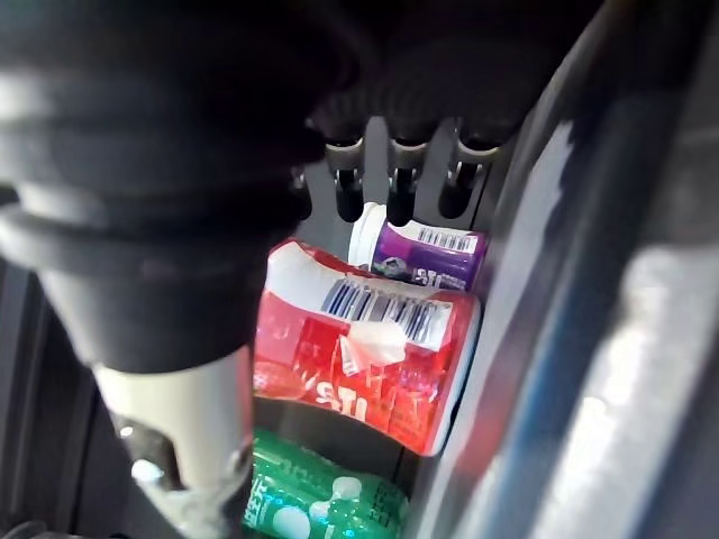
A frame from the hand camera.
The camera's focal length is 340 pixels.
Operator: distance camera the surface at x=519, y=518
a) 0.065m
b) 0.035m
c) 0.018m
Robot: a
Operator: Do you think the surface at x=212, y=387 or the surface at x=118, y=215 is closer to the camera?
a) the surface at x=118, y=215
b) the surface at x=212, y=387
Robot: a
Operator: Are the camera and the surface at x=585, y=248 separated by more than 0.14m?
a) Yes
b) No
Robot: b
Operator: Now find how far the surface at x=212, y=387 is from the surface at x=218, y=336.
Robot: 0.012m
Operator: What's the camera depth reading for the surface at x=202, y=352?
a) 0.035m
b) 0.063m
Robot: b
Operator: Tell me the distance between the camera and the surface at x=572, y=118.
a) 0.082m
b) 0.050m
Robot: a
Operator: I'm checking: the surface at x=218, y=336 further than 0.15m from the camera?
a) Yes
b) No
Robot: b
